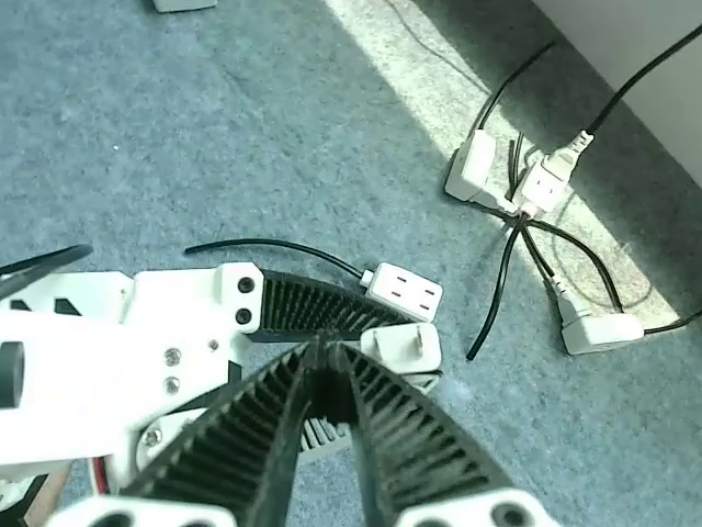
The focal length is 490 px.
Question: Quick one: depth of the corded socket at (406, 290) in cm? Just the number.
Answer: 33.5

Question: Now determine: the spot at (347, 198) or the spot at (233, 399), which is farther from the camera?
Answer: spot at (347, 198)

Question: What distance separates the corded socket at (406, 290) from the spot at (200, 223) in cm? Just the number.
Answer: 15.2

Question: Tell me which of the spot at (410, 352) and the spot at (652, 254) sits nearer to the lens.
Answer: spot at (410, 352)

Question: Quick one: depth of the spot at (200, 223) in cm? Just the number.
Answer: 34.9

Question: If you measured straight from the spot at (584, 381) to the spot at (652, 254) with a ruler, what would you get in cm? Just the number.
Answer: 13.1

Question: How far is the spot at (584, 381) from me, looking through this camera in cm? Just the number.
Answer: 37.3

